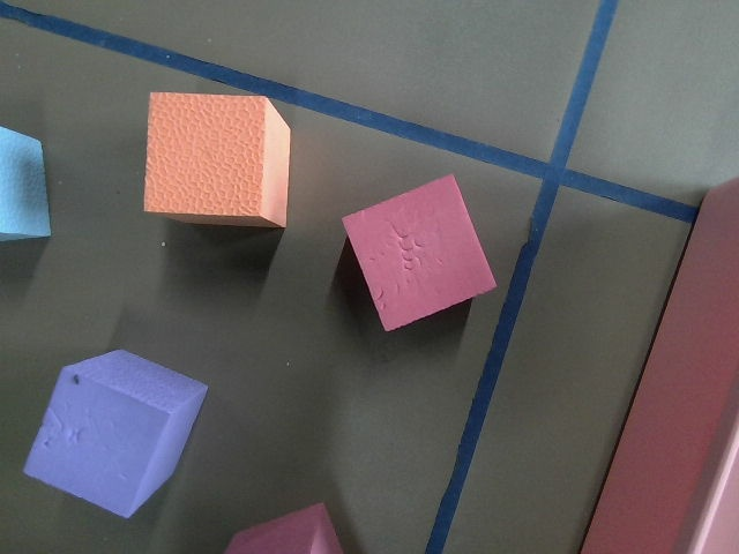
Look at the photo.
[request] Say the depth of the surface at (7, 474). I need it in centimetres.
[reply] 33.2 cm
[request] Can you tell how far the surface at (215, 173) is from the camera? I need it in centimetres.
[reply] 26.4 cm
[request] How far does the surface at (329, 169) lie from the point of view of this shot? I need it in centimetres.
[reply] 32.3 cm
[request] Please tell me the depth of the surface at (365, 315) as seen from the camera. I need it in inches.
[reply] 12.7 in
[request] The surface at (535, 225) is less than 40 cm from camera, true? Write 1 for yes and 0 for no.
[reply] 1
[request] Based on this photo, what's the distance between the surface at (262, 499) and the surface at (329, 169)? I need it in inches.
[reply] 8.1 in
